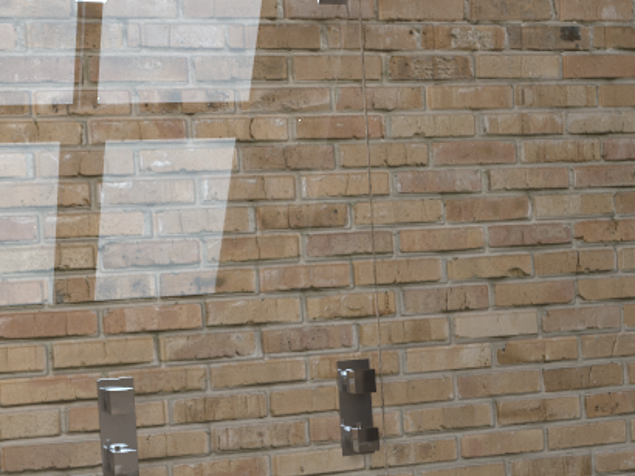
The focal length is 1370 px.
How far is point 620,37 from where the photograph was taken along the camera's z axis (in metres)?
2.66

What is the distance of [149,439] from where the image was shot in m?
2.32

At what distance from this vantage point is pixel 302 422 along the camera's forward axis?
2410 millimetres

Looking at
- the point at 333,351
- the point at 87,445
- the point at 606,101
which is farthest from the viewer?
the point at 606,101

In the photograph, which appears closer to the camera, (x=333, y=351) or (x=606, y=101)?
(x=333, y=351)

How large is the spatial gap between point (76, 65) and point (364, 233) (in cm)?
58

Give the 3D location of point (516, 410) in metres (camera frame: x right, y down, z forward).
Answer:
(0.37, 0.32, 2.55)

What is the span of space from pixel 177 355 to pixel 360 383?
34 cm

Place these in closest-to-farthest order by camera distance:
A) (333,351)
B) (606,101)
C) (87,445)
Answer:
(87,445), (333,351), (606,101)

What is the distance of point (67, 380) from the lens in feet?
7.49

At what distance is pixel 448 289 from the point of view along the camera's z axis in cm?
251

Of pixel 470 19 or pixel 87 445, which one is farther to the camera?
pixel 470 19

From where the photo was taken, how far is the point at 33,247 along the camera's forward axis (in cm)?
228

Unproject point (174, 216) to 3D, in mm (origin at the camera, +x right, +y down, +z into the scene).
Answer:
(-245, -36, 2356)

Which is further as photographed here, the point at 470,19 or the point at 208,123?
the point at 470,19

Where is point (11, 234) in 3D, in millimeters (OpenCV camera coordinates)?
(-504, -4, 2265)

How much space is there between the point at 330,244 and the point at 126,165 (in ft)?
1.27

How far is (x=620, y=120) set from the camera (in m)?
2.65

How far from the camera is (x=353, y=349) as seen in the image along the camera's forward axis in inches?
96.4

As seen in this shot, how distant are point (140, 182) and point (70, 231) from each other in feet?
0.48

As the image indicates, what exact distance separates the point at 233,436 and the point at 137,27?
28.3 inches

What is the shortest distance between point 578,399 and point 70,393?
959mm

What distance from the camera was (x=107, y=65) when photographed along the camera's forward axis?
233 cm
